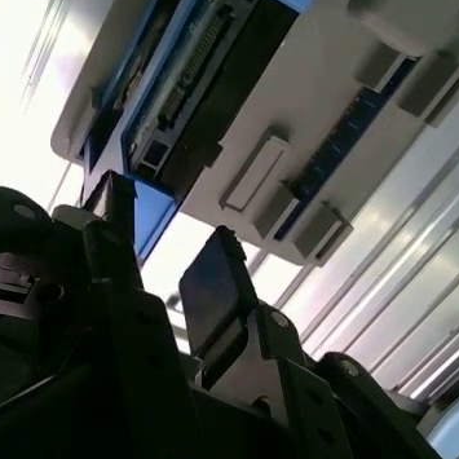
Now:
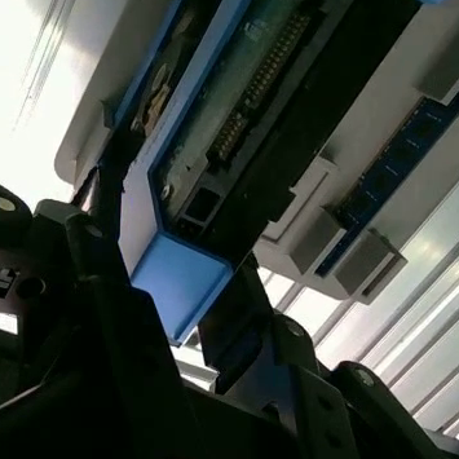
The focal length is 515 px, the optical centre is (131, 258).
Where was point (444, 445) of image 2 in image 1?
[400, 404]
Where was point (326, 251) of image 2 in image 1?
[282, 218]
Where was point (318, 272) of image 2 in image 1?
[276, 237]
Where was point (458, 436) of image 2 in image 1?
[412, 395]
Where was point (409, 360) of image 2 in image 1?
[366, 321]
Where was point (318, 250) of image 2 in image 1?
[275, 217]
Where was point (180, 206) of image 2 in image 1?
[139, 154]
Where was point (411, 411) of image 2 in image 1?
[369, 370]
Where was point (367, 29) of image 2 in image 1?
[264, 28]
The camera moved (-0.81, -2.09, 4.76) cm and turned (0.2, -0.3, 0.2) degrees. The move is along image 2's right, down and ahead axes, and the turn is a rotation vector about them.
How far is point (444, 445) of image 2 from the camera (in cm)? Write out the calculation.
Same point in image 1: (400, 404)
Lens distortion: too large to triangulate
Estimated depth: about 42.5 cm
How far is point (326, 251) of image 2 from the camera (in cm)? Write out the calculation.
Same point in image 1: (282, 218)
Lens distortion: small
With the camera's turn undone = (282, 218) rotated by (-0.2, 0.3, -0.2) degrees = (285, 219)
Disparity in x = 285 - 326 = -41 px
Pixels from centre = 285 - 131 = 154 px
Depth = (focal length * move right - pixels from centre * move ahead) / disparity = (515 * (-0.81) - 154 * 4.76) / (-41) = (-417.15 - 733.04) / (-41) = -1150.19 / (-41) = 28.1 cm
